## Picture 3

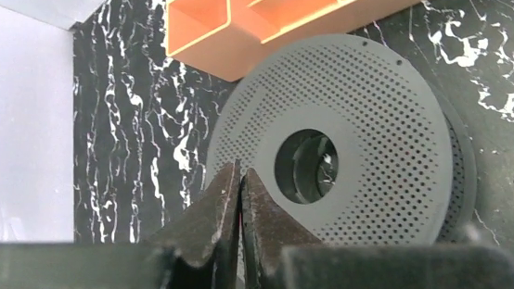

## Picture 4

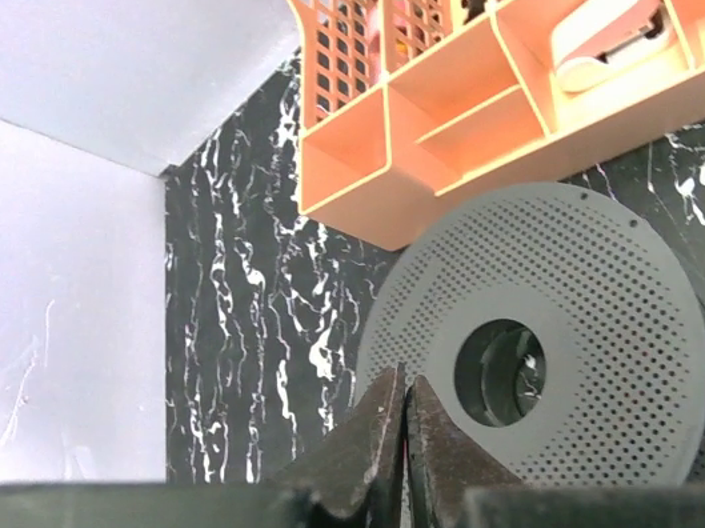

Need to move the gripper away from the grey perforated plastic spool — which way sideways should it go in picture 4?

left

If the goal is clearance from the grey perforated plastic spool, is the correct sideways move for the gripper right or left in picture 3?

left

